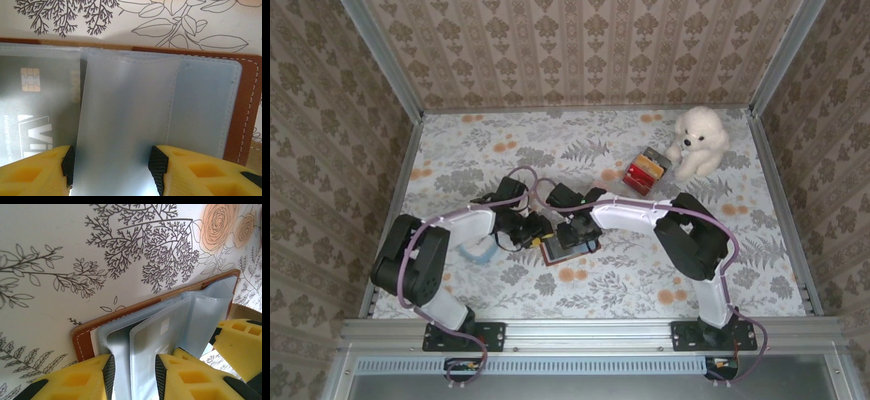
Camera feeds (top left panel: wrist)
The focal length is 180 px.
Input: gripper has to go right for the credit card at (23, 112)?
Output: no
